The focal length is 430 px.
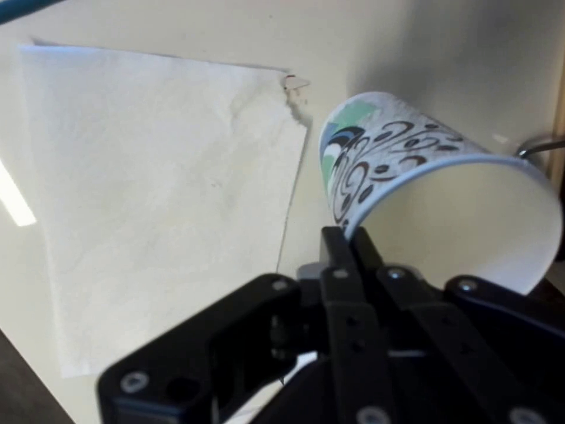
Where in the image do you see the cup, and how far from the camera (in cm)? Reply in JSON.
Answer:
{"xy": [402, 142], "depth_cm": 17.2}

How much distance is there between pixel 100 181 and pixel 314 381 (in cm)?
25.5

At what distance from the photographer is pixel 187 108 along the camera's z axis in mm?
282

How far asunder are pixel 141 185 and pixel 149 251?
0.192ft

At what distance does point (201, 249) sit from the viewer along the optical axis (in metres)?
0.343

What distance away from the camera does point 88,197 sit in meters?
0.302

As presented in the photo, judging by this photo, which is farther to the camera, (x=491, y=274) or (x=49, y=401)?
(x=49, y=401)

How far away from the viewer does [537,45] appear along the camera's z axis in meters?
0.304

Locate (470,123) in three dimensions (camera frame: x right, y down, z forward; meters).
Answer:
(0.139, -0.066, 0.326)

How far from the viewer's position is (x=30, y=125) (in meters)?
0.270

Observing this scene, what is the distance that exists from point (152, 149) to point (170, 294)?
0.132m

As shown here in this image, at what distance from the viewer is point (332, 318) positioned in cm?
9.9

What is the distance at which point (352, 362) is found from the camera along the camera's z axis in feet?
0.277

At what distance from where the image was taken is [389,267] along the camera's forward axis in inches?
5.27

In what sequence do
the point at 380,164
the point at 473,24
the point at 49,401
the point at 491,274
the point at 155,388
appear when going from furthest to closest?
the point at 49,401 → the point at 473,24 → the point at 491,274 → the point at 380,164 → the point at 155,388

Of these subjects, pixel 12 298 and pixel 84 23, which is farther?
pixel 12 298

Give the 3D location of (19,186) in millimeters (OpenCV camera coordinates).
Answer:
(-181, -17, 289)

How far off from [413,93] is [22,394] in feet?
5.905
